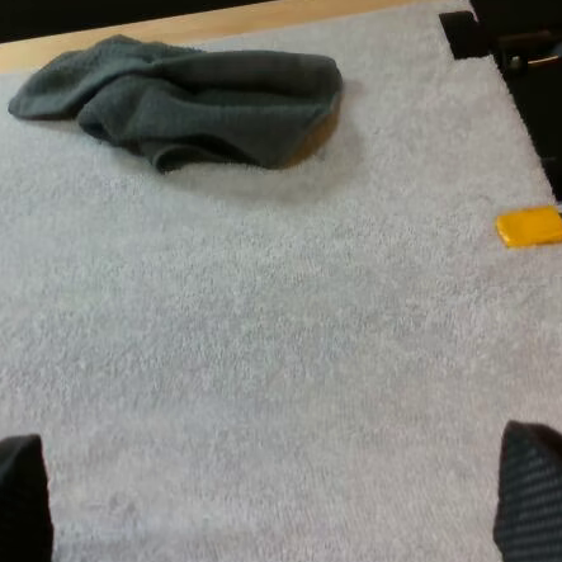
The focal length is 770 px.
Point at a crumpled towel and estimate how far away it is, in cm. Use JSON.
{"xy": [184, 100], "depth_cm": 48.5}
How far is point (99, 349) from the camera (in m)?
0.403
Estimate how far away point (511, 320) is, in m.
0.375
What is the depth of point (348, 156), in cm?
47.4
